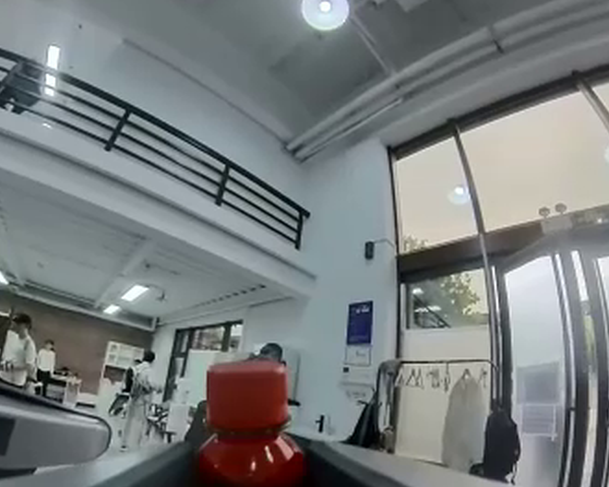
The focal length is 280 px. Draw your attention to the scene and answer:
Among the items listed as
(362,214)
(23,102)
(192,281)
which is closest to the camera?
(23,102)

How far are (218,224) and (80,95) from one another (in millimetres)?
2064

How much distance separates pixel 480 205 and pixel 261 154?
285.7 cm

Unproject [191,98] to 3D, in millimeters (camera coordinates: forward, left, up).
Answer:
(3417, 1402, 1974)

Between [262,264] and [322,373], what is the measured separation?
1373 mm

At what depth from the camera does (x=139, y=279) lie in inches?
158.86

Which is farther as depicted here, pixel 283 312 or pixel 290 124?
pixel 290 124

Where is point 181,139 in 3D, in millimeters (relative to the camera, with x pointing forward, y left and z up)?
(2958, 1328, 1230)

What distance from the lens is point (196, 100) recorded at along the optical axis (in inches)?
136.77

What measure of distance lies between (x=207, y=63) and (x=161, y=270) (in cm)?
313.0

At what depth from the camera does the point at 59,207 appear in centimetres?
226.9

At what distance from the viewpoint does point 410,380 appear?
7.374 feet

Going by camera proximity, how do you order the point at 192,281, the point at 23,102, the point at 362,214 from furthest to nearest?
1. the point at 192,281
2. the point at 362,214
3. the point at 23,102

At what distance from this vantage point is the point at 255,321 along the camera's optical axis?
400.6 cm

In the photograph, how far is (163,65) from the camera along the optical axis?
10.716 feet

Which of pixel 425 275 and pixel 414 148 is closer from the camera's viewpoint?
pixel 425 275

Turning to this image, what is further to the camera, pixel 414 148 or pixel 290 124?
pixel 290 124

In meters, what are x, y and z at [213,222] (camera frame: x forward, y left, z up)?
(2.669, 0.884, 0.229)

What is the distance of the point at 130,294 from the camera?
3.789 m

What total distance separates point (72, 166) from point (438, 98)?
397.8 cm

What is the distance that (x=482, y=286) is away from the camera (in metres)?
2.480

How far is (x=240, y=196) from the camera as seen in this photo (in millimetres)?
3386

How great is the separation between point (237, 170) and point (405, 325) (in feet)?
8.637
